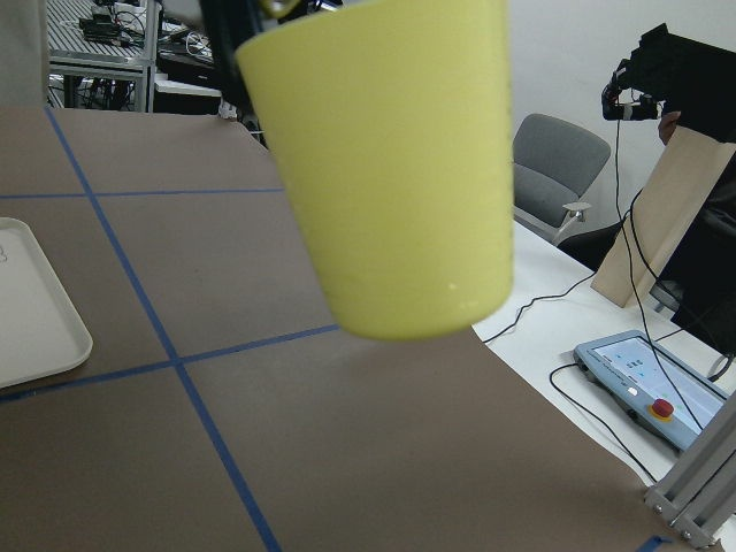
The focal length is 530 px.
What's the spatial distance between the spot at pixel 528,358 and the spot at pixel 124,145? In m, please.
0.851m
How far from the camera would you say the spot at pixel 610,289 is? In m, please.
1.222m
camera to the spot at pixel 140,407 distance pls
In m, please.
0.510m
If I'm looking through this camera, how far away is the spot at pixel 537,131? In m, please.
2.476m
